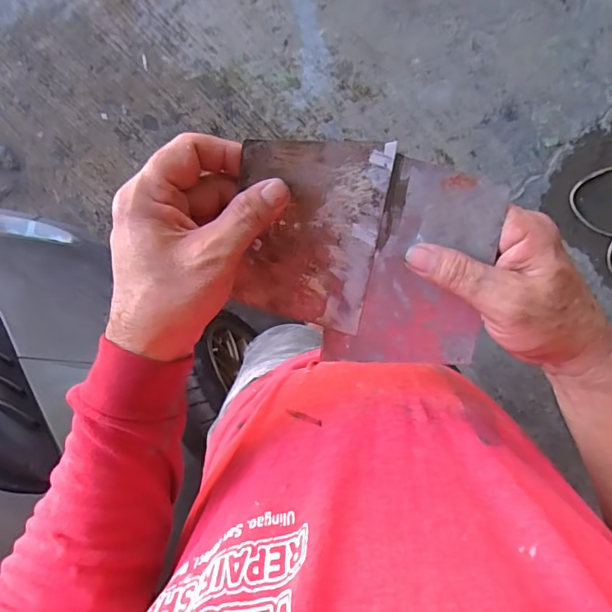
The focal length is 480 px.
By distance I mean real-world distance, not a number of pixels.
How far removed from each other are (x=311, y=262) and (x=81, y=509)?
0.666 ft

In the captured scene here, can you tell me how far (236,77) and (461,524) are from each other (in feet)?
3.964

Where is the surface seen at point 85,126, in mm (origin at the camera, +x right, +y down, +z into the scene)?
(-570, -465, 1230)

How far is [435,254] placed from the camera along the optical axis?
0.925 feet

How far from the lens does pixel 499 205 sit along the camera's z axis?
27.5 centimetres

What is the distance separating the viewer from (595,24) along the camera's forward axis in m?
1.153

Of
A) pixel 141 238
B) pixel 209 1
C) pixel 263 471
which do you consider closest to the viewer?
pixel 141 238

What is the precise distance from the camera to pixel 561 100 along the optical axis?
1.191 m

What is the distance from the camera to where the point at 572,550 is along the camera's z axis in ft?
0.705

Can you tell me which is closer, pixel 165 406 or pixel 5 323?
pixel 165 406

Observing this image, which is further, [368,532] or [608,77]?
[608,77]

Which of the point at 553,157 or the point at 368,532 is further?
the point at 553,157

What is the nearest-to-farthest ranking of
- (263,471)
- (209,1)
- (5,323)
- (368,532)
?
1. (368,532)
2. (263,471)
3. (5,323)
4. (209,1)

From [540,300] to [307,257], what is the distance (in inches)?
5.47

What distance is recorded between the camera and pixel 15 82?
3.975 feet

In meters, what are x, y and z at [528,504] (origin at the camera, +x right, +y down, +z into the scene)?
(0.112, 0.099, 0.239)

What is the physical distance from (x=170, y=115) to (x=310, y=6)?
433 mm

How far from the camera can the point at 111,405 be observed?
268 millimetres

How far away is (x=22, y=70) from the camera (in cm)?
120.7

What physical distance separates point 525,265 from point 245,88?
1.105 m

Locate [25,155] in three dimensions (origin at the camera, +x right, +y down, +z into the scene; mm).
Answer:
(-741, -397, 1259)

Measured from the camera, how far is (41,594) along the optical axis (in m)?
0.276

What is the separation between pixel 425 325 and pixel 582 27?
123.9cm
